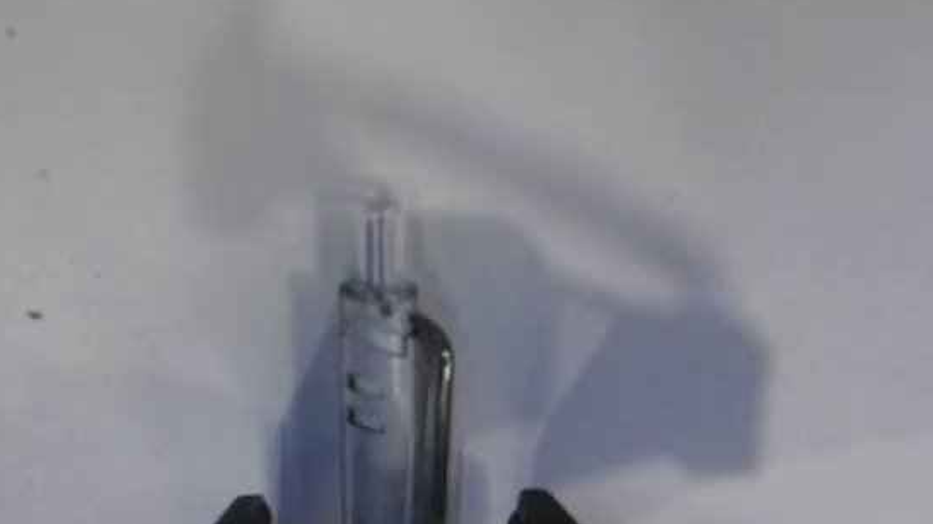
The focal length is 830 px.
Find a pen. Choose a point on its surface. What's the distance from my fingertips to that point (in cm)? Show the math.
Where the fingertips would meet: pixel (382, 517), depth ≈ 12.1 cm
Pen: pixel (396, 352), depth ≈ 11.3 cm
Forward = object depth - fingertip depth = 11.3 - 12.1 = -0.8 cm
Right of the fingertips ≈ 0.2 cm
Down from the fingertips ≈ -2.4 cm
Straight-line distance = sqrt(forward^2 + right^2 + down^2) = sqrt((-0.8)^2 + 0.2^2 + (-2.4)^2) = 2.5 cm
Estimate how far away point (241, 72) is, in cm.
11.2
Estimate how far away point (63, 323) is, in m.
0.123
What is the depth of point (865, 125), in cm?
10.8
